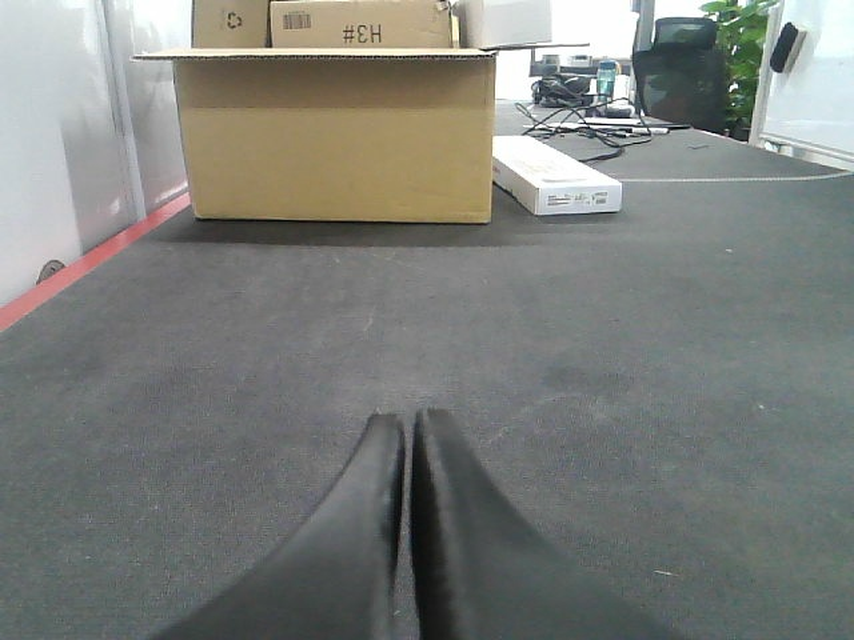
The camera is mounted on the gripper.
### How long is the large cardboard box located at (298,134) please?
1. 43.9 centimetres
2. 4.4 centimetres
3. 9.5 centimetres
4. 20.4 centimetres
1

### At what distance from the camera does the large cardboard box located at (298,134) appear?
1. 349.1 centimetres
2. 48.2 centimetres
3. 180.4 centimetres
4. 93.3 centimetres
4

